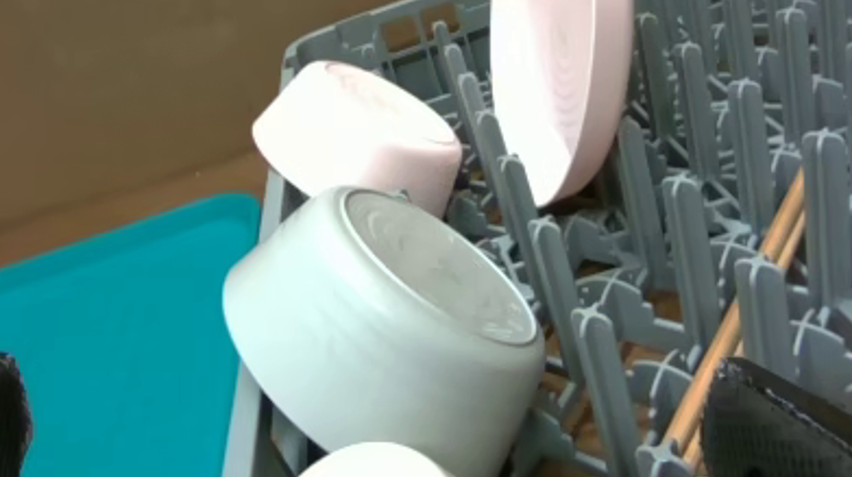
What's the distance from the claw tips to the chopstick seen at column 787, row 227?
1) 8.3cm 2) 27.1cm 3) 48.8cm 4) 15.0cm
=> 2
